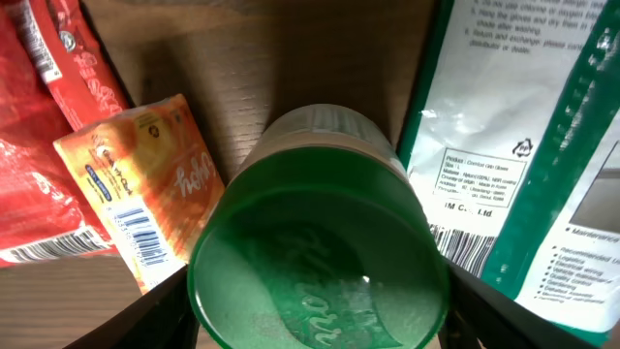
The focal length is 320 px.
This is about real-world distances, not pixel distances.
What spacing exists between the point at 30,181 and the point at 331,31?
0.146 meters

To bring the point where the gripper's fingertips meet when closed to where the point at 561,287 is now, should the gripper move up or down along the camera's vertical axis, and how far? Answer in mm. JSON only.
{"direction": "down", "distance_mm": 20}

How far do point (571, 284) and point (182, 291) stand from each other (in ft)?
0.572

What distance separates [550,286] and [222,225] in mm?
165

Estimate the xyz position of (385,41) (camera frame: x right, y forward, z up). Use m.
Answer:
(0.032, 0.130, 0.055)

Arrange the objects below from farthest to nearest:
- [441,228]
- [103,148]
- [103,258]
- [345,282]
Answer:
[103,258] > [441,228] > [103,148] > [345,282]

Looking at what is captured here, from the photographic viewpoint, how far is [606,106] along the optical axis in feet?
0.390

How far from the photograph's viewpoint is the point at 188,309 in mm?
87

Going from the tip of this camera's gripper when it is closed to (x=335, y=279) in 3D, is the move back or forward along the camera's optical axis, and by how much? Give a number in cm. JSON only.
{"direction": "back", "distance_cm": 2.0}

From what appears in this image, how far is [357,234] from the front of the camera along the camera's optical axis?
2.74 inches

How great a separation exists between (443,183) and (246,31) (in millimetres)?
108

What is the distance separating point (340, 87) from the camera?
0.139 m

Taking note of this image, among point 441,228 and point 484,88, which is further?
point 441,228

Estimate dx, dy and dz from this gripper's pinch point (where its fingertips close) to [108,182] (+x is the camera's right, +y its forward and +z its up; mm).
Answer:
(-68, 12, 32)

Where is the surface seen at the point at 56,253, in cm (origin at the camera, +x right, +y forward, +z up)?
(-12.5, 15.5, -4.0)

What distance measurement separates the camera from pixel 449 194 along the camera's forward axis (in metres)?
0.142

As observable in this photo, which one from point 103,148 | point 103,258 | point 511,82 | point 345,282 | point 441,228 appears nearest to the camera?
point 345,282

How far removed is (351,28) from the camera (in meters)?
0.129

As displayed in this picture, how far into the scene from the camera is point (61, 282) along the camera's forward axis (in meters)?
0.200

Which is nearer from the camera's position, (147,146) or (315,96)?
(147,146)

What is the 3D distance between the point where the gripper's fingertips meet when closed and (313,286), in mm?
21

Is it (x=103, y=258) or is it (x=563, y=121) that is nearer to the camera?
(x=563, y=121)

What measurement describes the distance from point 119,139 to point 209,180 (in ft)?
0.147

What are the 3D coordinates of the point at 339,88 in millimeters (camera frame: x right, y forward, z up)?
(14, 139, 37)

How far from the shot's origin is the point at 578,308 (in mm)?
156

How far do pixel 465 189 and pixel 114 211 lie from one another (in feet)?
0.467

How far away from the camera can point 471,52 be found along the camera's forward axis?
121 millimetres
